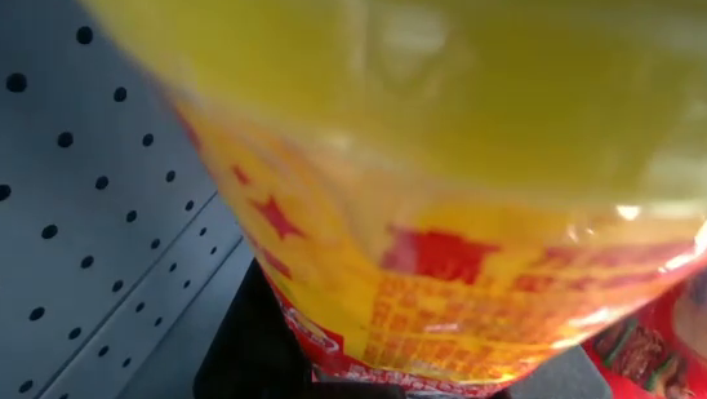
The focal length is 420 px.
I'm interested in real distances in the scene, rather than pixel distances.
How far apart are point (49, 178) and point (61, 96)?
28 millimetres

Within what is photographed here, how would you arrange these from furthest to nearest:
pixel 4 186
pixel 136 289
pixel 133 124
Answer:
pixel 136 289
pixel 133 124
pixel 4 186

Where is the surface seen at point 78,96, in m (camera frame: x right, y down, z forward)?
(-0.089, -0.033, 0.132)

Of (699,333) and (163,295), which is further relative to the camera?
(163,295)

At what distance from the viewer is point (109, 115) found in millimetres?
145

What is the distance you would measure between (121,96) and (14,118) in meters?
0.04

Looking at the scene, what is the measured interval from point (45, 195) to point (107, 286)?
59 mm

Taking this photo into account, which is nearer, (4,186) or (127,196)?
(4,186)

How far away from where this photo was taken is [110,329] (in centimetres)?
19.3

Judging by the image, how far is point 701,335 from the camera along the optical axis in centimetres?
16.7

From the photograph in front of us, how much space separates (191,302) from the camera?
0.806 ft

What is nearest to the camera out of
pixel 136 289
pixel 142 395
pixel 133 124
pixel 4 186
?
pixel 4 186

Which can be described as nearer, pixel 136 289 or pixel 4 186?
pixel 4 186

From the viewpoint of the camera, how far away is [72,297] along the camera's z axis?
0.17 metres

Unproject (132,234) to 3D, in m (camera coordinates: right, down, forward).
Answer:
(-0.097, 0.015, 0.180)

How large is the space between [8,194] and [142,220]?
0.06 m

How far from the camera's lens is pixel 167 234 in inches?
7.92

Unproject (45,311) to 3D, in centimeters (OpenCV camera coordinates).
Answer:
(-11.8, 4.3, 15.6)

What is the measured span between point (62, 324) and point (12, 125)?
0.293ft

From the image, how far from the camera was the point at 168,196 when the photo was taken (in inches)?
7.53

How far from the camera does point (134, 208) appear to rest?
17.5cm

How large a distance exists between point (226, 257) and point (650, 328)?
22.5 cm

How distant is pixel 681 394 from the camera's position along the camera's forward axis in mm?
174
